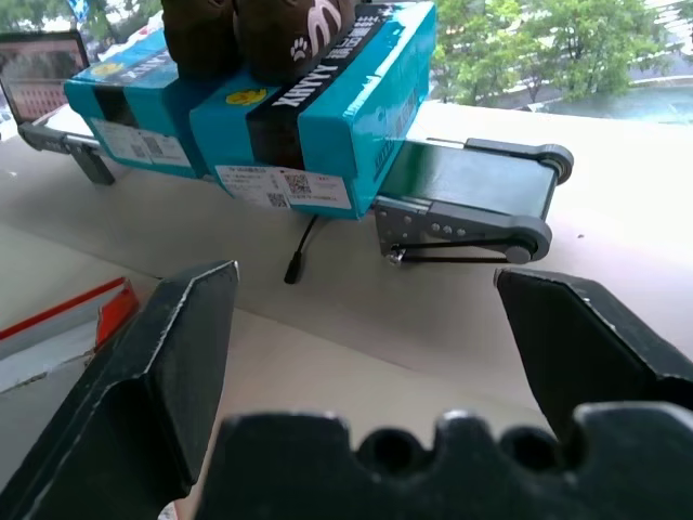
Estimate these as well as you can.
the spot at x=353, y=209 or the spot at x=353, y=104 in front: the spot at x=353, y=104
the spot at x=429, y=213 depth (from camera): 27.8 cm
sensor-to-spot at x=83, y=432 distance: 5.3 cm
the spot at x=158, y=155 depth from viewpoint: 31.2 cm
the spot at x=59, y=415 camera depth: 5.6 cm
